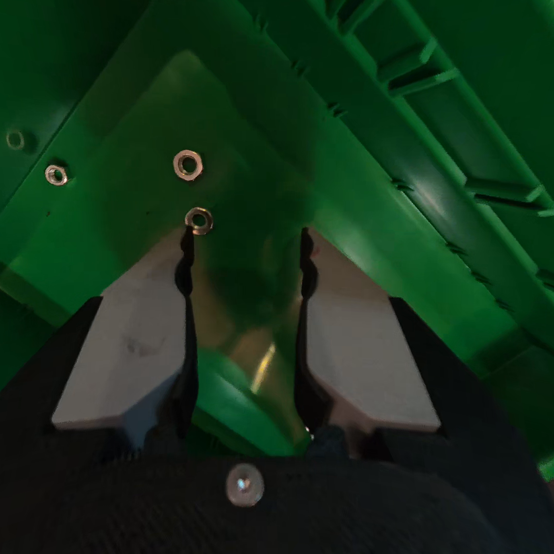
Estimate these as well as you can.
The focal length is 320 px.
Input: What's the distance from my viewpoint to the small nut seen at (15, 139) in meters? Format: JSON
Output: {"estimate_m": 0.117}
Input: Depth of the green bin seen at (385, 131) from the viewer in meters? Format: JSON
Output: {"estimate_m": 0.121}
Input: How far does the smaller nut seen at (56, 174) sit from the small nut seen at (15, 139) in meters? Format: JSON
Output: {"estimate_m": 0.027}
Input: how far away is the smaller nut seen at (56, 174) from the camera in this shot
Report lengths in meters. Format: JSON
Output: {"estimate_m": 0.143}
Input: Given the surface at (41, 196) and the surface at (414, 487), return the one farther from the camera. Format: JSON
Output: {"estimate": "surface at (41, 196)"}
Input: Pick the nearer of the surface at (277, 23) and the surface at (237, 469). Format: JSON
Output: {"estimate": "surface at (237, 469)"}
